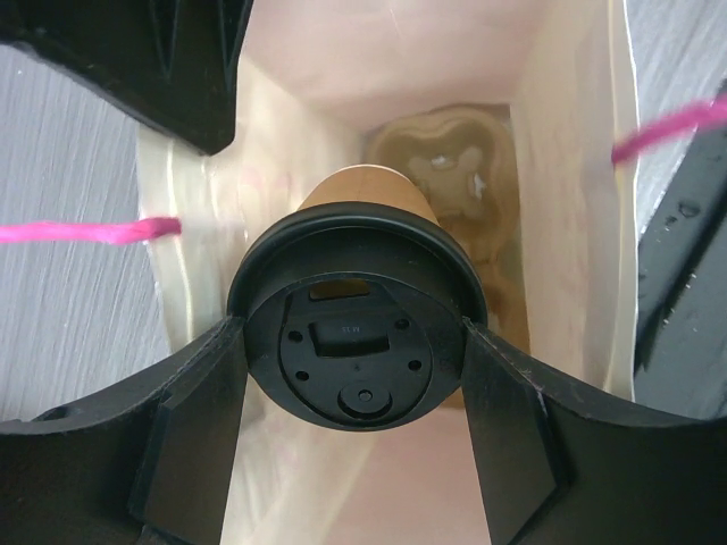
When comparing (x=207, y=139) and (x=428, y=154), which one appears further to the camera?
(x=428, y=154)

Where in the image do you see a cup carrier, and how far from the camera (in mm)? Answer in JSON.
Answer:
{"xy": [460, 182], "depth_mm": 316}

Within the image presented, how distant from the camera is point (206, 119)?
132 mm

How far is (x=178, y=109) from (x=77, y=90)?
42.8cm

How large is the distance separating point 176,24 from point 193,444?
9.7 centimetres

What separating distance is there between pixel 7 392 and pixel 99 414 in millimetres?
601

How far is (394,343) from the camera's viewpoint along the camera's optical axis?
0.463 feet

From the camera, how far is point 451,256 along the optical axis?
0.14 metres

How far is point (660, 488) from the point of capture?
5.4 cm

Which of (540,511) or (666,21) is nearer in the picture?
(540,511)

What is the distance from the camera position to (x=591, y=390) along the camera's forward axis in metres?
0.09

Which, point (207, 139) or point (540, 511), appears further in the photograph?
point (207, 139)

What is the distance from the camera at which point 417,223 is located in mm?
136

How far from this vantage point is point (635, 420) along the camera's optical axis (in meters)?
0.07

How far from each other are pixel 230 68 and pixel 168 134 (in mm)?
27

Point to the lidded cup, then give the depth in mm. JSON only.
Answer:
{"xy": [358, 341], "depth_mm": 144}

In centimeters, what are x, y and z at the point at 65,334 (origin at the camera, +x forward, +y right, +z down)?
(48.7, -33.0, 6.6)

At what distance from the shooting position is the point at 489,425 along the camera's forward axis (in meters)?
0.11

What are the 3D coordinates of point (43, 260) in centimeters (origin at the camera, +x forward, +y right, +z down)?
(48.3, -35.1, -1.6)
